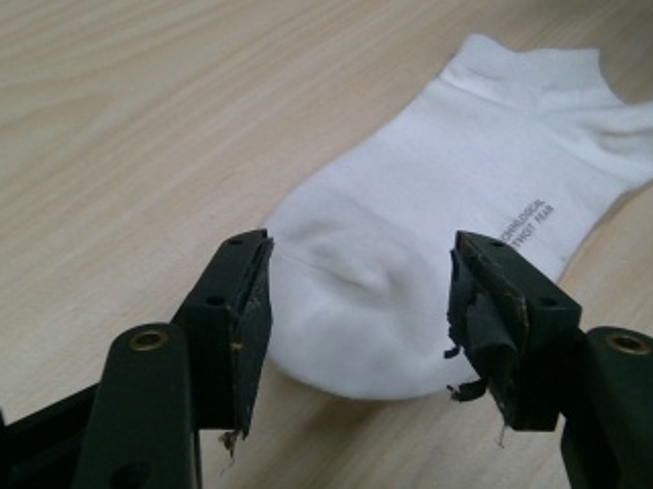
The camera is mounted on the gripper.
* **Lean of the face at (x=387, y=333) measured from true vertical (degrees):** 86°
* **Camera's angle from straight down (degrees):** 29°
